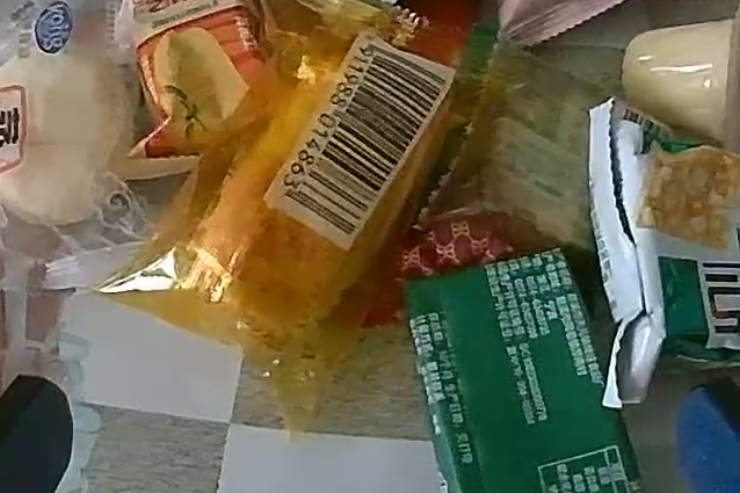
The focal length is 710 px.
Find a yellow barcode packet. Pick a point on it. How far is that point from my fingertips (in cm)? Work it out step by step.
Where the fingertips would meet: pixel (370, 365), depth ≈ 13.1 cm
Yellow barcode packet: pixel (341, 160), depth ≈ 15.6 cm
Ahead = object depth - fingertip depth = 15.6 - 13.1 = 2.5 cm
Right of the fingertips ≈ -0.6 cm
Down from the fingertips ≈ -3.9 cm
Straight-line distance = √(ahead² + right² + down²) = √(2.5² + (-0.6)² + (-3.9)²) = 4.7 cm
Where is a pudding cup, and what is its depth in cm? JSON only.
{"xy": [694, 79], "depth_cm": 18.5}
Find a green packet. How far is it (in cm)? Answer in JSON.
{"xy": [520, 410], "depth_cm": 15.1}
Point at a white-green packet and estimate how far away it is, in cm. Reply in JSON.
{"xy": [724, 240], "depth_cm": 14.9}
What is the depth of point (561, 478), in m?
0.14
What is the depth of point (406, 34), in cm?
17.5
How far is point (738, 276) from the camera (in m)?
0.15
